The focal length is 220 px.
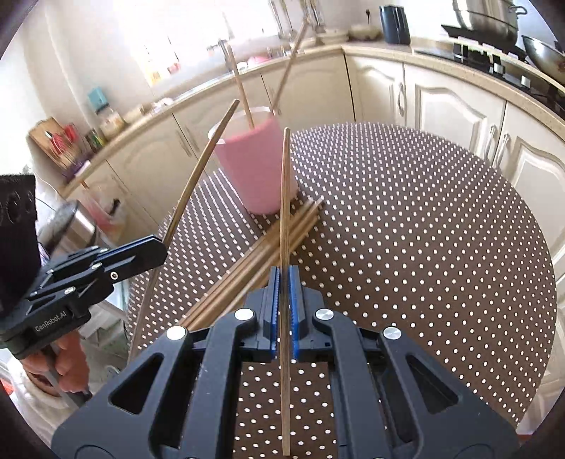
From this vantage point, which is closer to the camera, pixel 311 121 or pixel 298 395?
pixel 298 395

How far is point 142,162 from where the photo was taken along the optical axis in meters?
0.90

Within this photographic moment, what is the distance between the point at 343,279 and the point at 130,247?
0.590 feet

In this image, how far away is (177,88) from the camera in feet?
3.86

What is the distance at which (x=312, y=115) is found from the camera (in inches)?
40.70

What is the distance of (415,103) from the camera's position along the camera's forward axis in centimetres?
61.3

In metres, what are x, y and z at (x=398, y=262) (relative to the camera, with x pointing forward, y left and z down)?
(0.188, -0.111, 0.045)

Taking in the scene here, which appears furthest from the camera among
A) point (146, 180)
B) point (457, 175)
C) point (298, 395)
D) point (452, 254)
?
point (146, 180)

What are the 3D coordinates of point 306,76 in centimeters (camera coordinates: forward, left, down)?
(88.4, -10.7, -67.1)

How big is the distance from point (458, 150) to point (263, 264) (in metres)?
0.35

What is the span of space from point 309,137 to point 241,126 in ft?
0.56

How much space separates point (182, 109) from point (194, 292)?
2.929 ft

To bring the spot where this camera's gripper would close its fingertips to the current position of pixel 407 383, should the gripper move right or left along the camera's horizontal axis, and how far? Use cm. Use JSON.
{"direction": "right", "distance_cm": 3.3}

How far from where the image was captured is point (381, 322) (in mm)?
156

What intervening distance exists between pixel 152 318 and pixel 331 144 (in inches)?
14.86

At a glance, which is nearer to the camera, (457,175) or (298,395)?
(298,395)

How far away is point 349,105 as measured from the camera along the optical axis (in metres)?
1.04

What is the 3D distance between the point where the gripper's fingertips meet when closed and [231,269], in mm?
119

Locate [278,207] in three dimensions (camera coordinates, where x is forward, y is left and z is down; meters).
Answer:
(0.280, 0.008, -0.012)

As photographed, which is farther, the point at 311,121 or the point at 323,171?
the point at 311,121

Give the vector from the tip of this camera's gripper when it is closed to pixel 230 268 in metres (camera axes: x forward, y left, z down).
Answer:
(0.104, 0.061, 0.021)

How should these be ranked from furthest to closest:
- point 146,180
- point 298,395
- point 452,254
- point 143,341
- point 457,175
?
1. point 146,180
2. point 457,175
3. point 143,341
4. point 452,254
5. point 298,395

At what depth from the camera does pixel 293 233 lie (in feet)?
0.77

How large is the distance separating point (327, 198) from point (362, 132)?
175 mm

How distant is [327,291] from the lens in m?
0.19

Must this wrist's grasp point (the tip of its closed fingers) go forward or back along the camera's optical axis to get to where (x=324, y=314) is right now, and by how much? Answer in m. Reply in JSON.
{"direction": "back", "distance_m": 0.051}

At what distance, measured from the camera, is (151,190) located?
1.01 meters
